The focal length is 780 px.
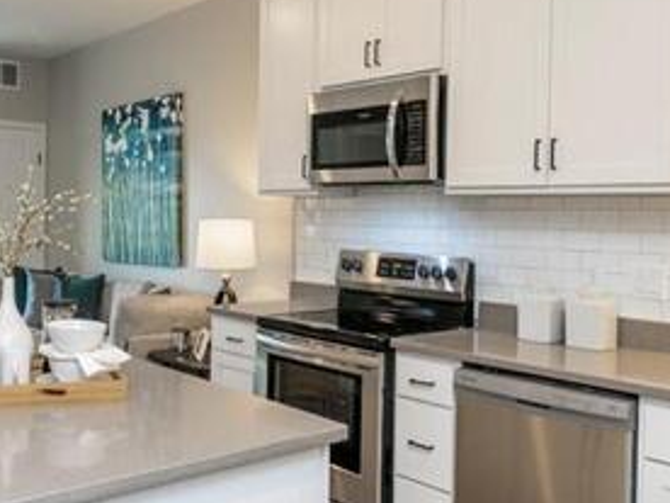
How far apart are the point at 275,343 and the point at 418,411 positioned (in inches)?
28.8

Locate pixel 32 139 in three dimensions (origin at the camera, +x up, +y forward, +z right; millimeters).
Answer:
(1005, 6608, -2719)

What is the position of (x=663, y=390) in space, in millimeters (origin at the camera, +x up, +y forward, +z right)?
(-374, 2305, 869)

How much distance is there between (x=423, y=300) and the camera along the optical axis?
349 centimetres

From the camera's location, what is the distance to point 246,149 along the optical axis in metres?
4.64

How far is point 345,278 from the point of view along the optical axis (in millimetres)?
3798

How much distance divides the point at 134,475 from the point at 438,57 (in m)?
2.27

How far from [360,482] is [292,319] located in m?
0.73

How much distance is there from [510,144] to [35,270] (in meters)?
4.44

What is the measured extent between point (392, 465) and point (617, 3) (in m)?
1.77

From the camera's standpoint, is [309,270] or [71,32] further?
[71,32]

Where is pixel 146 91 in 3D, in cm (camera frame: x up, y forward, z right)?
(117, 549, -138)

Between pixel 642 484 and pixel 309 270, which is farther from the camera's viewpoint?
pixel 309 270

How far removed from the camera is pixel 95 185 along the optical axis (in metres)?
6.12

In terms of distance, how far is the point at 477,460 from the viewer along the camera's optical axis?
2.72 meters

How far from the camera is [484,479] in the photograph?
2.69 meters

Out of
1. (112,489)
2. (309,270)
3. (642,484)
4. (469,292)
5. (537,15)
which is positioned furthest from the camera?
(309,270)

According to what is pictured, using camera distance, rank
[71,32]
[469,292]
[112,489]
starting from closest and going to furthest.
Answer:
[112,489], [469,292], [71,32]

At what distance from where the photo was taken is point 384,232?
146 inches

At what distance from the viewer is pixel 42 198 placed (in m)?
6.79

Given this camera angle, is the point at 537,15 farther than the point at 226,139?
No

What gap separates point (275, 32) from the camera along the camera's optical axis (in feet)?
12.3

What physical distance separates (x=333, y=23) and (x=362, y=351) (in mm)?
1471
